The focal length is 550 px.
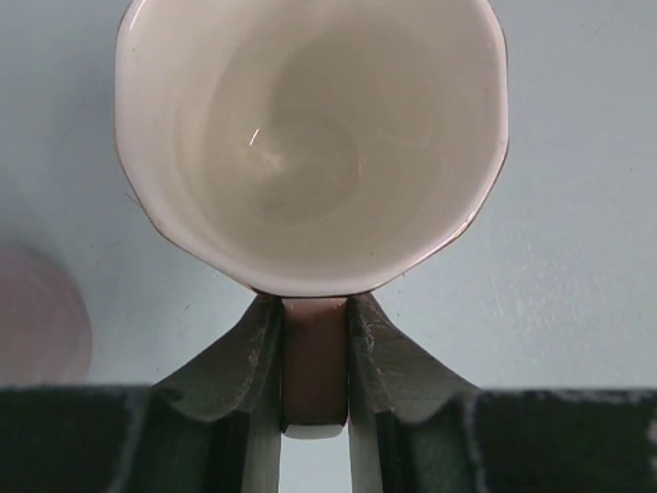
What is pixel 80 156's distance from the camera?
23.4cm

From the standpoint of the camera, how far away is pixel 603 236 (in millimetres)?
253

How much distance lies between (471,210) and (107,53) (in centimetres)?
19.2

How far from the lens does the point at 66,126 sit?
0.234m

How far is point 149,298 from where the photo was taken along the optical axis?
23.7cm

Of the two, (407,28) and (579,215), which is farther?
(579,215)

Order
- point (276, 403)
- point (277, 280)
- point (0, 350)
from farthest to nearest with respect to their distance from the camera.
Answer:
point (0, 350)
point (277, 280)
point (276, 403)

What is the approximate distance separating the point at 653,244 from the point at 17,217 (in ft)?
0.947

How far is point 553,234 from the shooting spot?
251 millimetres

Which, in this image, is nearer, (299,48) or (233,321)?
(299,48)

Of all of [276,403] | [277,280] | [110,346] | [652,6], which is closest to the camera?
[276,403]

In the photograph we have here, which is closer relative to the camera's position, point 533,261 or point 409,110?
point 409,110

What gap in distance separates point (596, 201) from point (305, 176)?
0.472ft

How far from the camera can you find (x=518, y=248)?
0.250 metres

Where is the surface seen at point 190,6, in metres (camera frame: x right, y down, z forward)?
(-0.031, -0.054, 0.121)

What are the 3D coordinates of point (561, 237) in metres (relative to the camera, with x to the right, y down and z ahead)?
(0.108, -0.004, 0.252)

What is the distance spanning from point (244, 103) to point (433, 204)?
7.4 centimetres

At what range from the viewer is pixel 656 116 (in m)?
0.256

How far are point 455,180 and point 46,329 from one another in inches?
5.66

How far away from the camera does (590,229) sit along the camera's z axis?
0.253 m

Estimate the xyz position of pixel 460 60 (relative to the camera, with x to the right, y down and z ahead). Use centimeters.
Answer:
(3.0, -4.3, 12.5)

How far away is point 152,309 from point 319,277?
0.467 feet

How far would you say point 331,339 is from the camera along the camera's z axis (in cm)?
12.2
